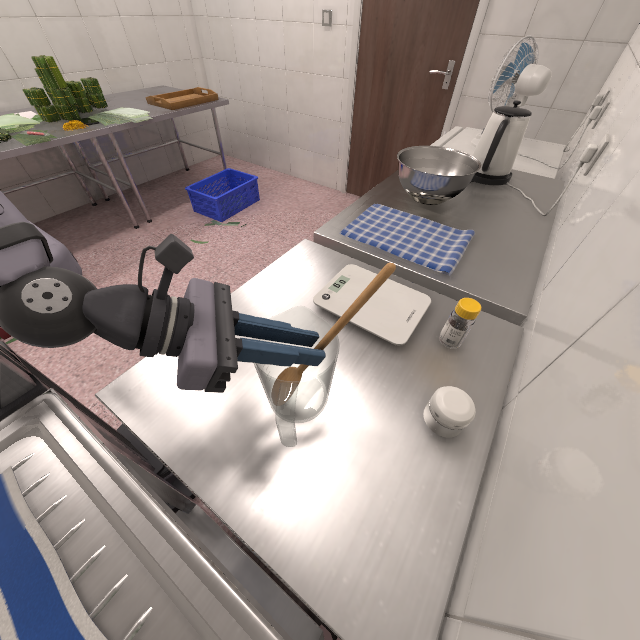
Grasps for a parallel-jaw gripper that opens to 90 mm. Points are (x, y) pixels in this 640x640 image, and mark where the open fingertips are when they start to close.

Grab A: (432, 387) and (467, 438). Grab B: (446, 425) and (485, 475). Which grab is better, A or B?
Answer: A

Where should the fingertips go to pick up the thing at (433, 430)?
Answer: [[424, 393], [473, 432]]

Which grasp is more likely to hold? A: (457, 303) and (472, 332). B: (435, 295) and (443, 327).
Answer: A

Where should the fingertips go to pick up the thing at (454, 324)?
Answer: [[445, 310], [480, 326]]

